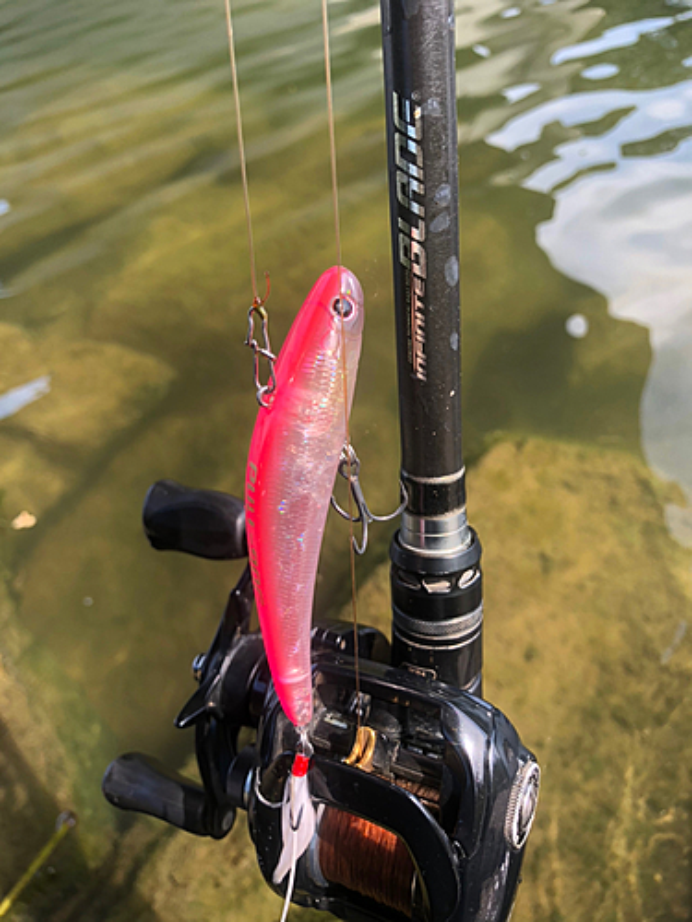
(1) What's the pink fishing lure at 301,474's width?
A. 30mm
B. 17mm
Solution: B
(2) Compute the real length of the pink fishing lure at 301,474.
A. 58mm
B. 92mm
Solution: B
